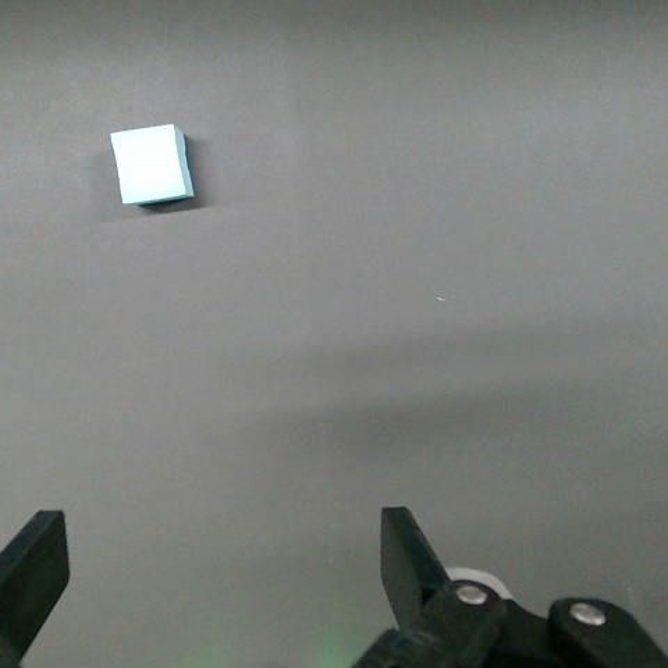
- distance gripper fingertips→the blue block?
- 39.9 cm
